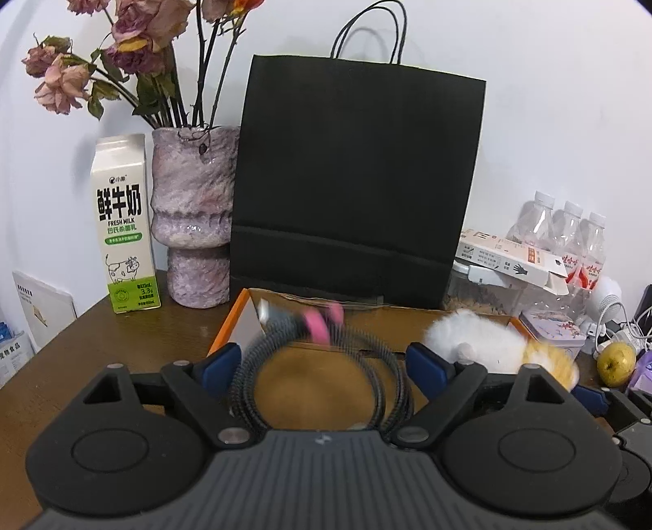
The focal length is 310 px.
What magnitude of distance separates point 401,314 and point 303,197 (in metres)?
0.164

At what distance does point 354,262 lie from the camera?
13.01 inches

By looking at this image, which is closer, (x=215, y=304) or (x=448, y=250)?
(x=448, y=250)

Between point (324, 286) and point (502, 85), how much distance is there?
1.226ft

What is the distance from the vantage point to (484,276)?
310 mm

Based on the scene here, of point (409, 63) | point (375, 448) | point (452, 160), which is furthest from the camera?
point (409, 63)

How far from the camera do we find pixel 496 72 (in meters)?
0.312

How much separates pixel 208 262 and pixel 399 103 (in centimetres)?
29.3

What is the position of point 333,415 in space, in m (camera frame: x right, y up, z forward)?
(0.007, -0.142, 0.264)

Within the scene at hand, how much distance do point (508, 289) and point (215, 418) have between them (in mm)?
354

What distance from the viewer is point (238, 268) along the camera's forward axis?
0.353m

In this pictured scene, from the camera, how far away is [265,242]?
338 millimetres

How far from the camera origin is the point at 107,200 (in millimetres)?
289

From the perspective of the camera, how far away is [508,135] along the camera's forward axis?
345mm

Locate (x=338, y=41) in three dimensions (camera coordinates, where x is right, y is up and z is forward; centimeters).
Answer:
(1.7, 30.3, 33.3)

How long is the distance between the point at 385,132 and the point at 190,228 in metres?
0.240

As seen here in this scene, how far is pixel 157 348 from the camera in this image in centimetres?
30.6

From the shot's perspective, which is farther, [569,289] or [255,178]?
[569,289]

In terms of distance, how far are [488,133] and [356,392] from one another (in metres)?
0.373

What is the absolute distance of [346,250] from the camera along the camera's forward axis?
328mm

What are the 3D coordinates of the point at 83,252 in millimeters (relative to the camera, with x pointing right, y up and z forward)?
(-555, 32, 532)

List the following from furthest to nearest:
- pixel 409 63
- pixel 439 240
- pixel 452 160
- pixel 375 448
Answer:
pixel 409 63
pixel 439 240
pixel 452 160
pixel 375 448
